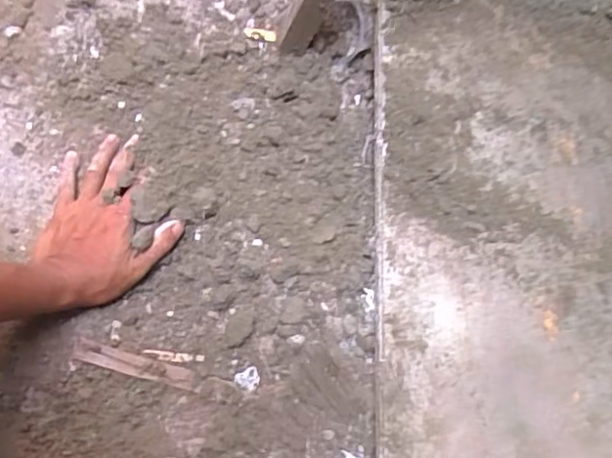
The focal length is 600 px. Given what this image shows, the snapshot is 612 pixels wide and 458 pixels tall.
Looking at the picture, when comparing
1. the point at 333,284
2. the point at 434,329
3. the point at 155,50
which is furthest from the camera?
the point at 155,50

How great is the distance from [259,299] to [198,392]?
10.5 centimetres

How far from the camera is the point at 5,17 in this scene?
2.334 ft

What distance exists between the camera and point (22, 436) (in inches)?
21.37

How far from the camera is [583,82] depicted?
664 mm

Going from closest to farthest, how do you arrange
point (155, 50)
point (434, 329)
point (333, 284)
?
point (434, 329) → point (333, 284) → point (155, 50)

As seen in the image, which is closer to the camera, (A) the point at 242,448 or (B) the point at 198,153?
(A) the point at 242,448

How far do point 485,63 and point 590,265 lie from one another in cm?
24.3

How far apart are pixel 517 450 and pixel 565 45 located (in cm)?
44.5

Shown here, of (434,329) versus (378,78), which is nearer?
(434,329)

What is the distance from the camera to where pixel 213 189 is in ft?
2.041

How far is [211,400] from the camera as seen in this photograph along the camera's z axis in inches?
22.36

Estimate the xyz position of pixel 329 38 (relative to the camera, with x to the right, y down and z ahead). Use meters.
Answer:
(0.029, -0.233, 0.729)

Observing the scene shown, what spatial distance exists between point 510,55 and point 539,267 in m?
0.249

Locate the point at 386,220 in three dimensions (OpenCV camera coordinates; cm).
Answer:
(7.9, -0.9, 59.1)

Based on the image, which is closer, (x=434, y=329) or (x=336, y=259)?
(x=434, y=329)

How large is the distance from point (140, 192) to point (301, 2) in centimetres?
26.6

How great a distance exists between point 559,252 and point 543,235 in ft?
0.071

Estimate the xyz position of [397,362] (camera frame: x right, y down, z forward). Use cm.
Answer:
(8.1, 11.9, 53.8)

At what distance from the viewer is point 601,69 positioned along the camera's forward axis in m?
0.674

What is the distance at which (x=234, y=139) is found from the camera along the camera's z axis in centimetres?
65.9

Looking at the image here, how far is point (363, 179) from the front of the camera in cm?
65.8

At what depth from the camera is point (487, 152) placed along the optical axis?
623mm
